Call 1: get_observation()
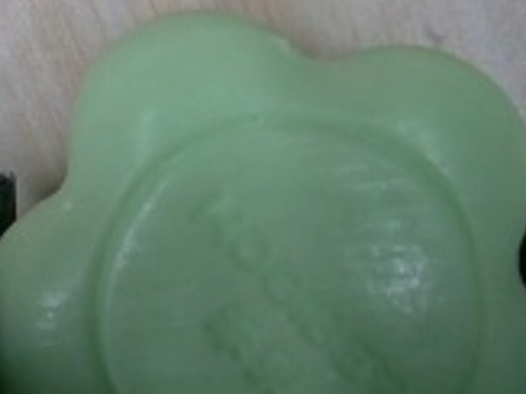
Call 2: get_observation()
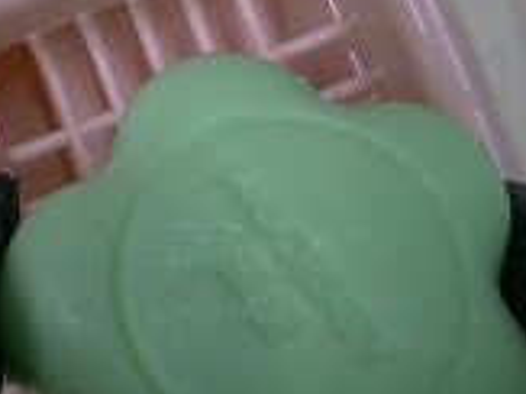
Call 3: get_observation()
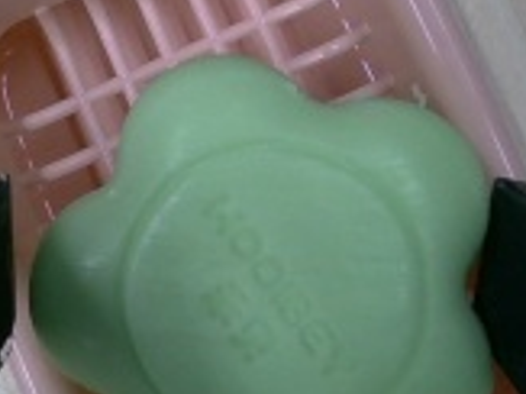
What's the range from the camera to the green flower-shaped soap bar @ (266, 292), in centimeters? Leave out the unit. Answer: 9.1
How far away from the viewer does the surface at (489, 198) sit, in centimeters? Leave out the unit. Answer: 8.6
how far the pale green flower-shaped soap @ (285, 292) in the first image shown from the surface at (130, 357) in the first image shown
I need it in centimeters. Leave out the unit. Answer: 1.6
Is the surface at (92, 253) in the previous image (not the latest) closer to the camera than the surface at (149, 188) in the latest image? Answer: yes
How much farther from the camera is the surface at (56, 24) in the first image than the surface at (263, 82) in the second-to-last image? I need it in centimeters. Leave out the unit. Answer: 2.0
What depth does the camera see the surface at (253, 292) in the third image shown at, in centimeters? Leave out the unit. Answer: 9.1
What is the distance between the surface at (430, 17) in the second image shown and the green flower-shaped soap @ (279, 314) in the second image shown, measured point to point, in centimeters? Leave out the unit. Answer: 6.0
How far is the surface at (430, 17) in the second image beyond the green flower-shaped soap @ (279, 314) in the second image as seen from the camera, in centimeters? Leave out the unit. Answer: 4.0
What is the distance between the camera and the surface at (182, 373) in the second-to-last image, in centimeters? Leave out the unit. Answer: 6.5
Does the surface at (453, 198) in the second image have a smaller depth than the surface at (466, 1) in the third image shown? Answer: yes
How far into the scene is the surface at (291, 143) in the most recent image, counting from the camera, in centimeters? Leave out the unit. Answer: 9.2
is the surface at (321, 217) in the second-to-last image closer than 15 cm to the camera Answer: yes
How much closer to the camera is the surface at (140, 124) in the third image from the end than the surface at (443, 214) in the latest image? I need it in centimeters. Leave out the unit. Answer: 2.9
